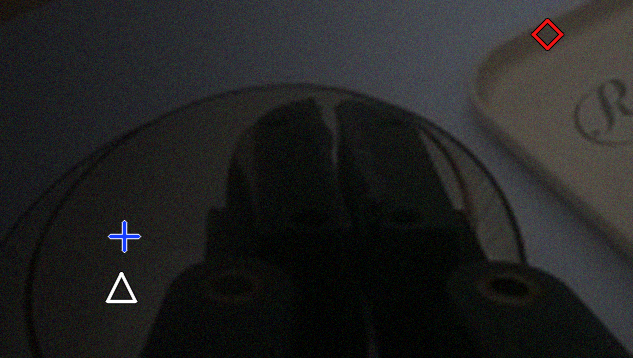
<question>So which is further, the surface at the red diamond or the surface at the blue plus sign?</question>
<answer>the surface at the red diamond</answer>
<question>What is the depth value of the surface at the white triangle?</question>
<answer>around 23.0 centimetres</answer>
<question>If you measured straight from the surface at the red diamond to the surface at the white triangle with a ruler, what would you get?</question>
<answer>around 21.0 centimetres</answer>
